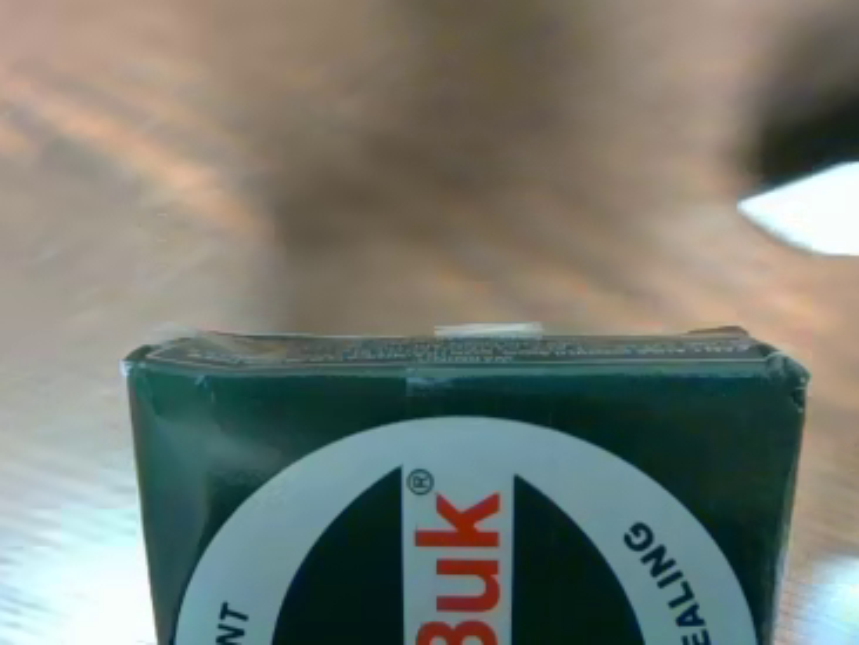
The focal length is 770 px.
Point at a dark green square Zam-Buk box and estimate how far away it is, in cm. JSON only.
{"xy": [465, 519], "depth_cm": 6.8}
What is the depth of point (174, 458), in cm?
6.9
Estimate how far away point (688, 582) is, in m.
0.069
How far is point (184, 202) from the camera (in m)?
0.197
